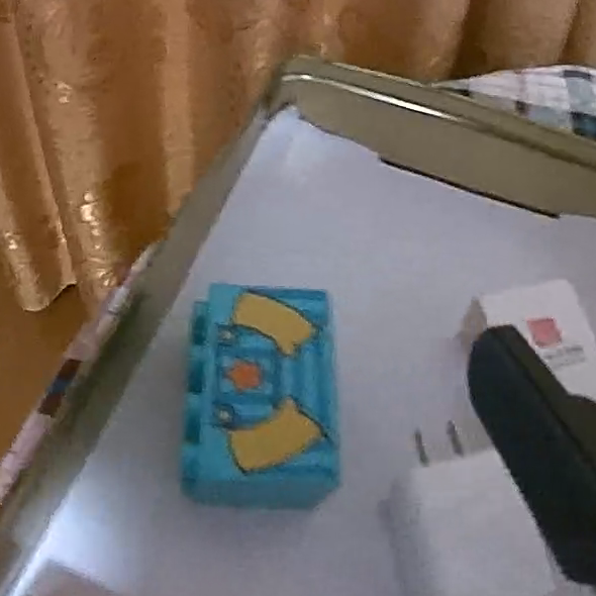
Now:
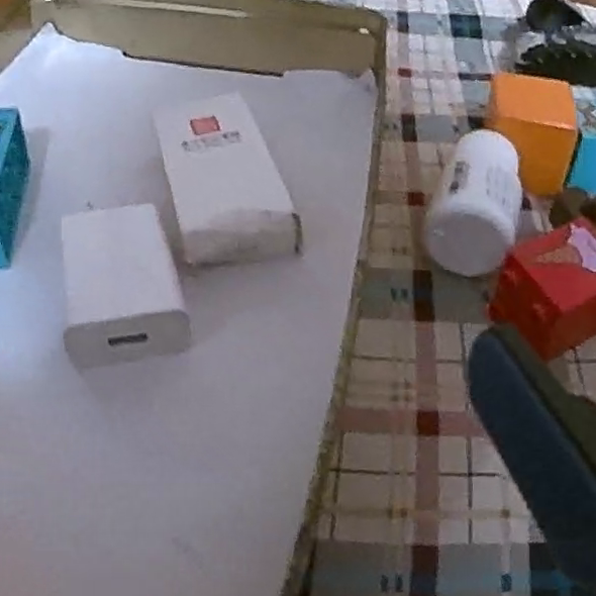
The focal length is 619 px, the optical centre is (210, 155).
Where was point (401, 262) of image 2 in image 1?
out of view
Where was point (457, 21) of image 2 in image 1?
out of view
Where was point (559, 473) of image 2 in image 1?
on the gripper
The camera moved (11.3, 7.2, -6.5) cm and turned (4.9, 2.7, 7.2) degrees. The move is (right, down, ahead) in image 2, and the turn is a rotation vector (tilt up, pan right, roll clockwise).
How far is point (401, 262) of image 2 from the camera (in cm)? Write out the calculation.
Same point in image 1: out of view, so can't triangulate
Depth ≈ 22.7 cm
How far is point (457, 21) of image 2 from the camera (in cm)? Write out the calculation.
Same point in image 1: out of view, so can't triangulate
Depth ≈ 36.7 cm
